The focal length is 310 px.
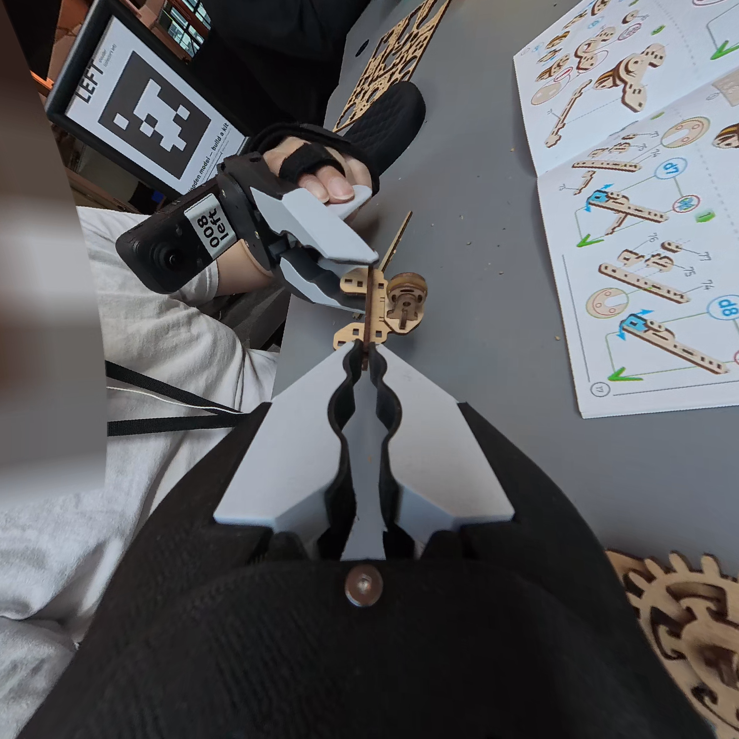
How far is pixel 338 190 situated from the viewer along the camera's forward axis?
0.594ft

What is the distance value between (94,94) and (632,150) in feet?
2.89

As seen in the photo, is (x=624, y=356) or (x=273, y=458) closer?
(x=273, y=458)

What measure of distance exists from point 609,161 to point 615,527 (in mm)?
169

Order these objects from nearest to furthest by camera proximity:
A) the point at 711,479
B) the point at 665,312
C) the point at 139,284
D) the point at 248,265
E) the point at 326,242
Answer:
the point at 711,479
the point at 665,312
the point at 326,242
the point at 139,284
the point at 248,265

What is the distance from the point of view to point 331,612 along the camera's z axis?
47 millimetres

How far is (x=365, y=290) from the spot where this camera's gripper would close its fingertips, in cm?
3.1

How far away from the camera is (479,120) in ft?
0.83

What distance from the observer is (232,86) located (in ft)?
3.52

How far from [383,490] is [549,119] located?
23.6cm

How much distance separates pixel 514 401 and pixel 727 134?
0.447ft

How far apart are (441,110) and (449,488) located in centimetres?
36.3

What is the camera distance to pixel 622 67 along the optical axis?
166 millimetres

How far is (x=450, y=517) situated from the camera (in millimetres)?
64

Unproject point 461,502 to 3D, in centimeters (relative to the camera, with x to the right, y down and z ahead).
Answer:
(2.0, 2.9, 6.7)

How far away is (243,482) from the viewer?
71mm

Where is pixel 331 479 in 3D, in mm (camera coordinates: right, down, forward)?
(-9, 25, 72)

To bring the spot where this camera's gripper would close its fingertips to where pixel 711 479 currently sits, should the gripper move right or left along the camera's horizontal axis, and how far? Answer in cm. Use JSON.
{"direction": "right", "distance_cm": 11.1}

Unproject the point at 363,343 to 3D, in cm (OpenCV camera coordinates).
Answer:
(-0.3, -1.2, 14.6)

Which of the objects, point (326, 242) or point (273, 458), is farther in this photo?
point (326, 242)

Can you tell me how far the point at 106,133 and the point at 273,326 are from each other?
0.50 m

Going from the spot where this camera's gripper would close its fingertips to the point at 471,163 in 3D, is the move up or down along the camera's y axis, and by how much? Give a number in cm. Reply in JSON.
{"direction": "up", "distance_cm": 14.6}

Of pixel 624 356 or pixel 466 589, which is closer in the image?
pixel 466 589

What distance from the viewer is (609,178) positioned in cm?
15.3

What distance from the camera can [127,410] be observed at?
29.5 cm

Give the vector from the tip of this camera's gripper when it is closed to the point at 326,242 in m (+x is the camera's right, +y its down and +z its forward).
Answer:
(-0.021, -0.053, 0.009)

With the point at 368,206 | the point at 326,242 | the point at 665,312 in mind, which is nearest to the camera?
the point at 665,312
